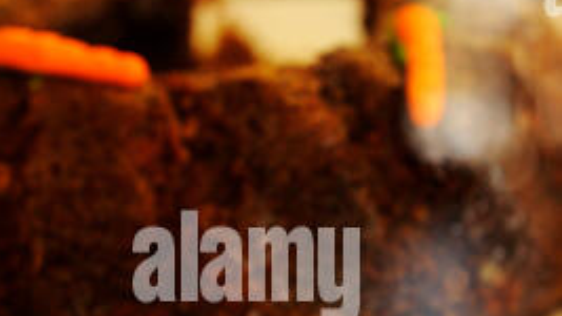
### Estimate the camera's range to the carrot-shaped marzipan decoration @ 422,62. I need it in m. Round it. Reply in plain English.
The carrot-shaped marzipan decoration @ 422,62 sits 0.55 m from the camera.

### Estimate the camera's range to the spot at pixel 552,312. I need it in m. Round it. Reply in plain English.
The spot at pixel 552,312 sits 0.59 m from the camera.

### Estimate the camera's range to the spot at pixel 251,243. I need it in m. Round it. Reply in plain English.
The spot at pixel 251,243 sits 0.53 m from the camera.

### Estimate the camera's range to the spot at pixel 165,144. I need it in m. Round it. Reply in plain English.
The spot at pixel 165,144 sits 0.54 m from the camera.

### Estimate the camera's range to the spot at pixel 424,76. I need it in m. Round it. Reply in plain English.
The spot at pixel 424,76 sits 0.55 m from the camera.

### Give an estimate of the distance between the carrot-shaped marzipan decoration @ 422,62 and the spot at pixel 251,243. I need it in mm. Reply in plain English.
distance from the carrot-shaped marzipan decoration @ 422,62 to the spot at pixel 251,243 is roughly 79 mm

